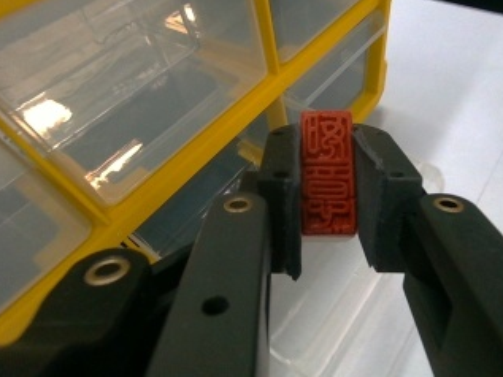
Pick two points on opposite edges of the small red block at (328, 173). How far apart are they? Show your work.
Real span: about 4.1 cm
Edge pixels: (327, 112), (329, 235)
Span in the image = sqrt((329 - 327)^2 + (235 - 112)^2) = 123 px
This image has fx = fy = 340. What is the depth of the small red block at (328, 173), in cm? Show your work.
Depth = focal length * real span / span in the image = 340 * 4.1 / 123 = 11.3 cm
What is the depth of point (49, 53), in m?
0.109
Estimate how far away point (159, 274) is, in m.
0.073
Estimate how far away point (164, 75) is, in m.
0.149
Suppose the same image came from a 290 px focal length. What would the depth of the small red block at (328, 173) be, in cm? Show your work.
Depth = focal length * real span / span in the image = 290 * 4.1 / 123 = 9.7 cm
